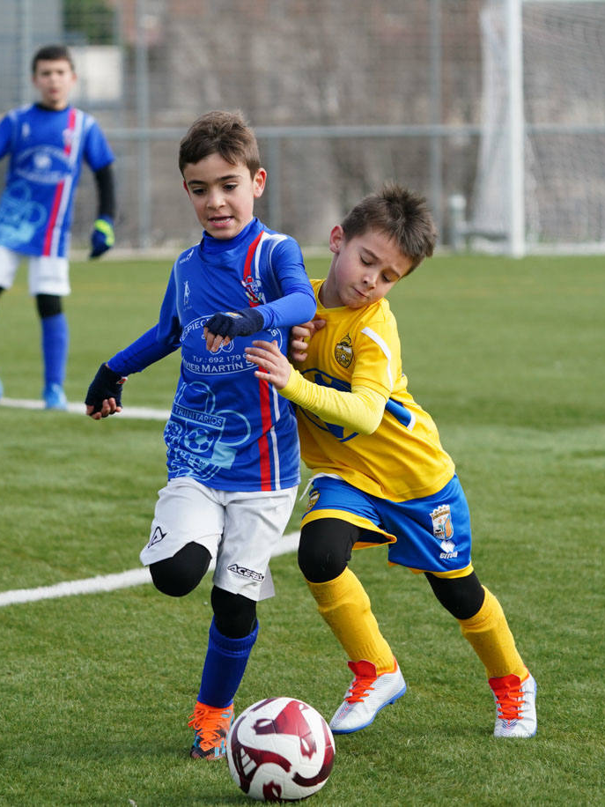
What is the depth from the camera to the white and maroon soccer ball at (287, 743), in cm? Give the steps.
Opposite edges: (226, 751), (335, 751)
Actual span across the line of sight ~ 23.6 cm
Span in pixels = 335 - 226 = 109 px
Focal length ~ 2720 px
Depth = focal length * actual span / span in pixels = 2720 * 23.6 / 109 = 588.9 cm
